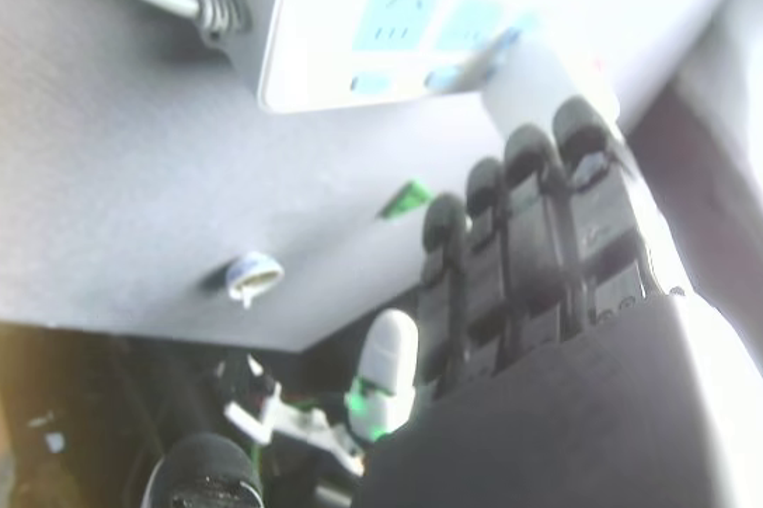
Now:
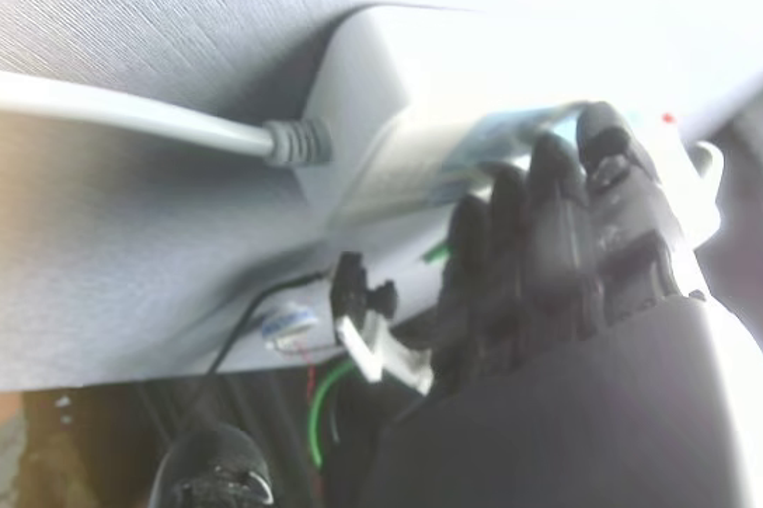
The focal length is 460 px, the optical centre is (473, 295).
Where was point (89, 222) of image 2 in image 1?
[47, 102]
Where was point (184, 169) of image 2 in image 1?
[126, 51]
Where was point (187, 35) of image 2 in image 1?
out of view
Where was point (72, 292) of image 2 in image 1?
[37, 190]
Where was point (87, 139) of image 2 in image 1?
[40, 3]
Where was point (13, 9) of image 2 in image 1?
out of view
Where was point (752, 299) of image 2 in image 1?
[712, 259]
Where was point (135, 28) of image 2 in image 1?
out of view
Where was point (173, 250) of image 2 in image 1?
[126, 153]
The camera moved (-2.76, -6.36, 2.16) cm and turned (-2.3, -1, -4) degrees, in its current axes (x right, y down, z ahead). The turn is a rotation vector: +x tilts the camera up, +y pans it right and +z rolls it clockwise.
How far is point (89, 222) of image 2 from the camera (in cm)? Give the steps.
Match in image 1: (47, 102)
Lens distortion: too large to triangulate
Depth: about 13.9 cm
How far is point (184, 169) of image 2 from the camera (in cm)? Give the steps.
Match in image 1: (126, 51)
Lens distortion: small
Corrected for the turn = (126, 51) rotated by (2.3, 1, 4) degrees = (149, 6)
Parallax in y = 6 - 169 = -163 px
Pixels from centre = 6 - 295 = -289 px
Depth = (focal length * move down - pixels from centre * move ahead) / parallax = (460 * (-6.36) - (-289) * 2.16) / (-163) = (-2925.6 - (-624.24)) / (-163) = -2301.36 / (-163) = 14.1 cm
